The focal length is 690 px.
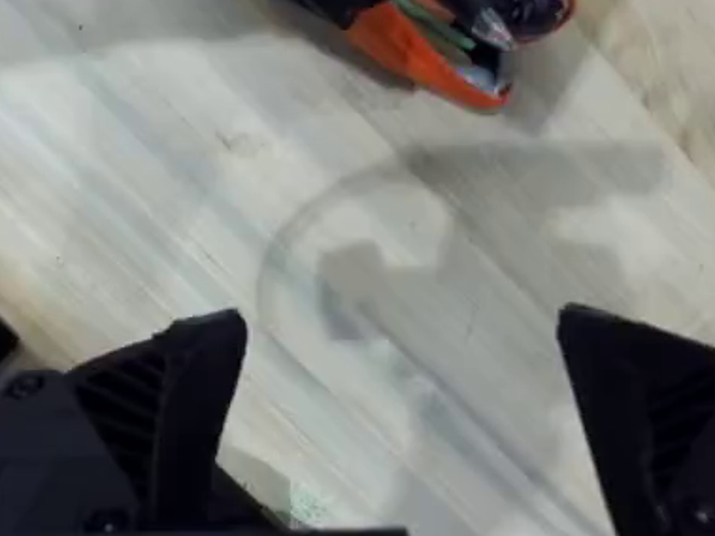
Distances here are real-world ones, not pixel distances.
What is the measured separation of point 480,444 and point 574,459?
6.9 cm

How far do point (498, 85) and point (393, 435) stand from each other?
0.818 feet

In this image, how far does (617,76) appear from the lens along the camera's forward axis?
0.429 meters

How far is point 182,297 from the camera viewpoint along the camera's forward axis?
476 millimetres

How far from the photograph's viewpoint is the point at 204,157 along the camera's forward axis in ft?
1.497

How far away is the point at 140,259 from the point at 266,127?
0.407 feet

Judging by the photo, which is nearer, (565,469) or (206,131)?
(206,131)

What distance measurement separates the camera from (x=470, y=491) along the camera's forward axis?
49.3cm

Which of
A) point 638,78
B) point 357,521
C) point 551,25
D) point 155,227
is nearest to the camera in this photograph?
point 551,25

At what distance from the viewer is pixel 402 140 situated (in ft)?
1.462

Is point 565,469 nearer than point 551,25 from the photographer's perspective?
No

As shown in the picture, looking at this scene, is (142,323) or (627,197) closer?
(627,197)

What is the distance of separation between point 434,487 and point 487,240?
7.24 inches

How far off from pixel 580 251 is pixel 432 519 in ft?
0.725

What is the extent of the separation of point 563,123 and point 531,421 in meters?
0.206

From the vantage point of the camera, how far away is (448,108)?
1.442ft

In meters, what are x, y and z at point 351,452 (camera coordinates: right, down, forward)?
(-0.004, 0.132, 0.492)

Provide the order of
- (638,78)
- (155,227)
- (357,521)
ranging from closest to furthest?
1. (638,78)
2. (155,227)
3. (357,521)

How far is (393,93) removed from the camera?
1.444 feet

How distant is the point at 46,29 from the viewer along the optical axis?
0.446 meters

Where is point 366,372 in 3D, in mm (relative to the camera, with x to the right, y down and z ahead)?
(7, 73, 479)

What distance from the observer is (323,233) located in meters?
0.461

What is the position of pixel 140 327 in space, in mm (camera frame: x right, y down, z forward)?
(-148, 41, 483)
